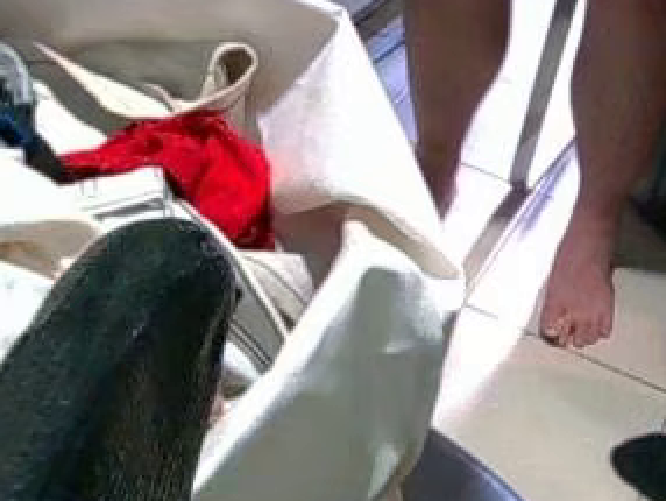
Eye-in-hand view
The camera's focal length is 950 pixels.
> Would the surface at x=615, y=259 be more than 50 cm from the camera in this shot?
yes
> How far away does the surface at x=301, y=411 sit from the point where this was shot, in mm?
Estimated at 266 mm.
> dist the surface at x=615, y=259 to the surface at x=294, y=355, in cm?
Somewhere around 100.2 cm.
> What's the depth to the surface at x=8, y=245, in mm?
334 mm, roughly.
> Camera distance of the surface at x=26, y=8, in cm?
The surface at x=26, y=8 sits about 48.7 cm away.
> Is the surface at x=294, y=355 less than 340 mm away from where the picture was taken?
yes
